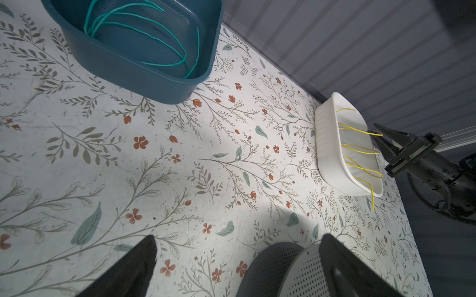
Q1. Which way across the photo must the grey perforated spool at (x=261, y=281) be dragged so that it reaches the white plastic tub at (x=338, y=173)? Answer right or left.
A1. Right

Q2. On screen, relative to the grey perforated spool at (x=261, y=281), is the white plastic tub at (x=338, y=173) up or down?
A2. Up

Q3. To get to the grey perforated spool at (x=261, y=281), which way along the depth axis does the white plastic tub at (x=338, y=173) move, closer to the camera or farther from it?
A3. Closer

